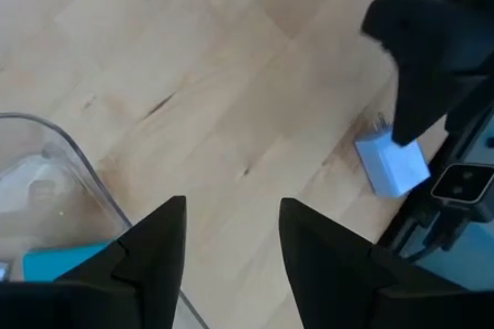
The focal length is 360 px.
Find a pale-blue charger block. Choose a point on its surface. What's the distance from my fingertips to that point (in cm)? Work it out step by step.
Where the fingertips would meet: at (231, 212), depth ~ 11.0 cm
Pale-blue charger block: at (392, 162), depth ~ 30.7 cm
Forward = object depth - fingertip depth = 30.7 - 11.0 = 19.7 cm
Right of the fingertips ~ 15.7 cm
Down from the fingertips ~ -0.8 cm
Distance = sqrt(forward**2 + right**2 + down**2) = sqrt(19.7**2 + 15.7**2 + (-0.8)**2) = 25.2 cm
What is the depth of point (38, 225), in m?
0.245
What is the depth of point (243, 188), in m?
0.293
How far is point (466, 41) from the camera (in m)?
0.177
